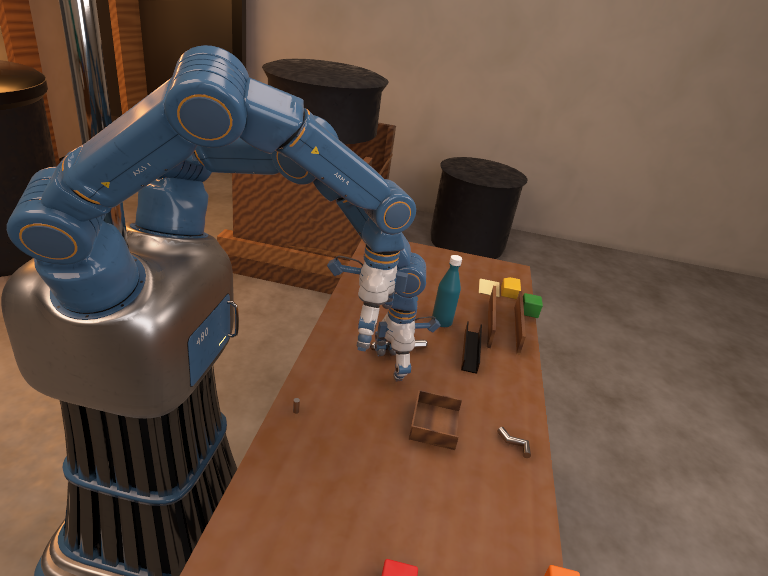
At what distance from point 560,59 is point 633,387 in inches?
85.10

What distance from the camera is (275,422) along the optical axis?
1000mm

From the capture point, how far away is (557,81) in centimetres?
351.1

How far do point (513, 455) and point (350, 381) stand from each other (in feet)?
1.183

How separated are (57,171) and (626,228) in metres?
3.901

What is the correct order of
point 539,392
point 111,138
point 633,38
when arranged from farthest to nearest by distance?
point 633,38
point 539,392
point 111,138

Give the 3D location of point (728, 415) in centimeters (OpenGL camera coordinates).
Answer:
(162.5, -60.1, -248.8)

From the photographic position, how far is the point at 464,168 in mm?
3433

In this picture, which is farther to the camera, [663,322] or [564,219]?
[564,219]

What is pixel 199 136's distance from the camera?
0.664 meters

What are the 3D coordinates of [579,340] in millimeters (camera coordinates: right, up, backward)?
(1063, -285, -2866)

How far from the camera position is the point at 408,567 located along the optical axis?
2.491 ft

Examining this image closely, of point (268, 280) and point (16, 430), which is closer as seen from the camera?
point (16, 430)

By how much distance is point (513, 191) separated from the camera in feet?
10.860

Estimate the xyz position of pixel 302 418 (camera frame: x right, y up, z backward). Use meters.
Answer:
(-0.157, -0.252, -1.017)

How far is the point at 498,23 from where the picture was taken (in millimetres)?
3409

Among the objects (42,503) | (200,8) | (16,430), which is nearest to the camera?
(42,503)

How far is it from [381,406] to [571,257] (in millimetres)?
3045

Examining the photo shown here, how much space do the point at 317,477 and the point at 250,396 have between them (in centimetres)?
135.8

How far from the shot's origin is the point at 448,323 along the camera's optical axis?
1.337 m

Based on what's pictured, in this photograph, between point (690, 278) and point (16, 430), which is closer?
point (16, 430)

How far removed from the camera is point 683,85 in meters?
3.386

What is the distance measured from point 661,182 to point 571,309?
4.355 ft
